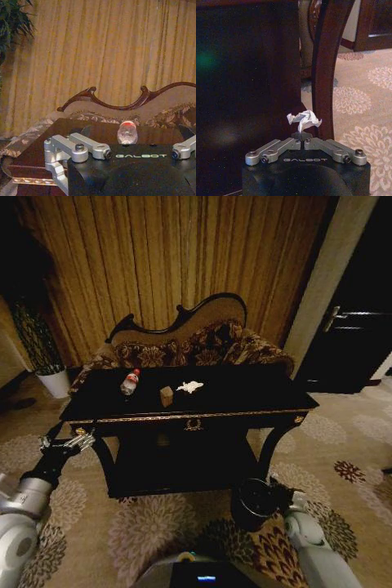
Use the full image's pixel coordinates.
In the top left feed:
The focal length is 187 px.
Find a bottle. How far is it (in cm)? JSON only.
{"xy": [126, 133], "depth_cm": 59.2}
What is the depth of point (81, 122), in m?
0.814
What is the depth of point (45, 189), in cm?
41.4
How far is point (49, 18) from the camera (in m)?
2.401
